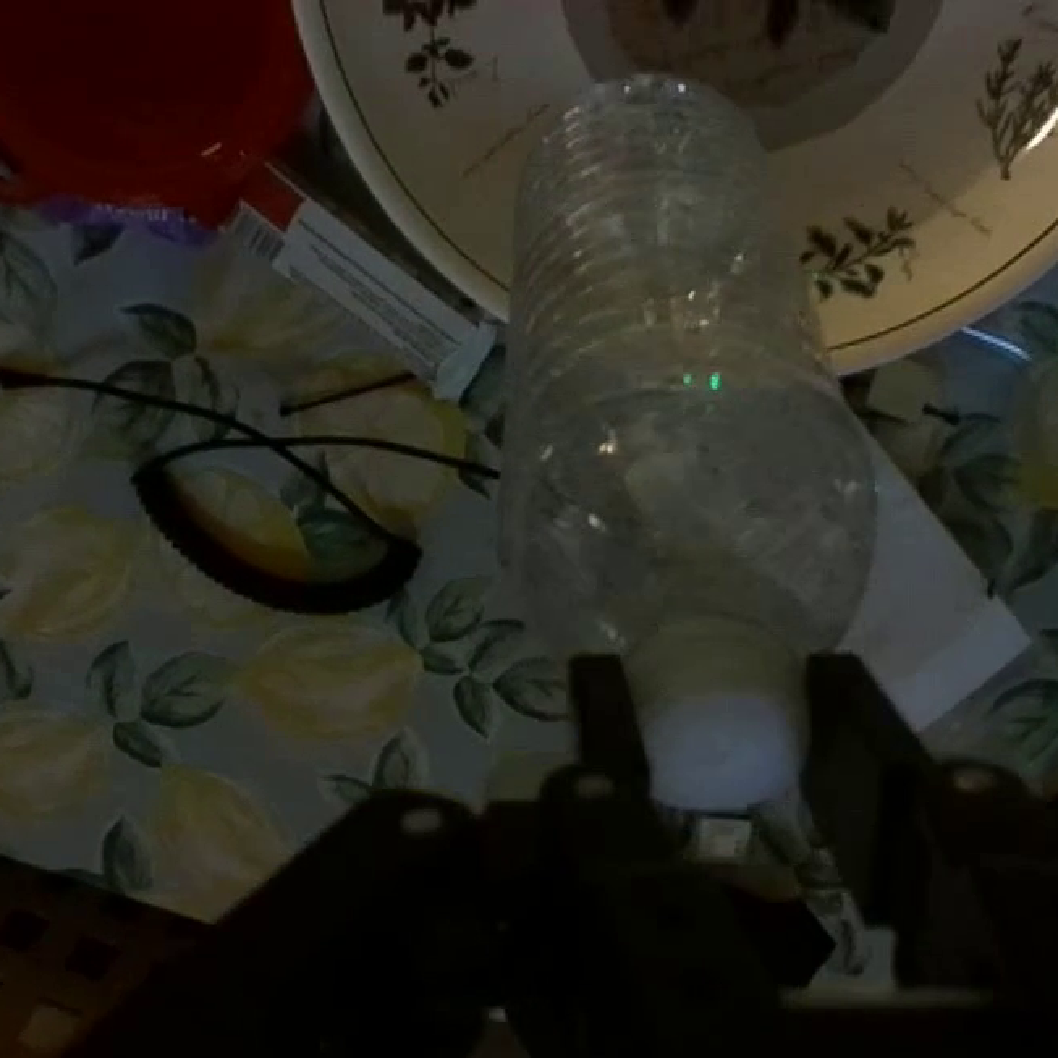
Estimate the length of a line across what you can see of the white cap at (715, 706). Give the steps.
Physical size ≈ 2.7 cm
Endpoints: (715, 620), (715, 812)
Size in the image = 812 − 620 = 192 px
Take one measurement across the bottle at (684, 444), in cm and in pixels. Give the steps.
Physical size ≈ 6.0 cm
Endpoints: (505, 444), (866, 444)
Size in the image = 866 − 505 = 361 px
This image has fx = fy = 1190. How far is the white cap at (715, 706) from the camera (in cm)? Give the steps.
Depth = focal length × physical size ÷ size in the image = 1190 × 2.7 ÷ 192 = 16.7 cm
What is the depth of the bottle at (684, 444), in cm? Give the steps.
Depth = focal length × physical size ÷ size in the image = 1190 × 6.0 ÷ 361 = 19.8 cm
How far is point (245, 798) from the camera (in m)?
0.61
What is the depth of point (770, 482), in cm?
18.2
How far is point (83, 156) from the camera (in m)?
0.47
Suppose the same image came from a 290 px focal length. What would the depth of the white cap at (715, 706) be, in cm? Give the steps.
Depth = focal length × physical size ÷ size in the image = 290 × 2.7 ÷ 192 = 4.1 cm
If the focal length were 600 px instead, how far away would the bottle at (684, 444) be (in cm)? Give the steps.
Depth = focal length × physical size ÷ size in the image = 600 × 6.0 ÷ 361 = 10.0 cm
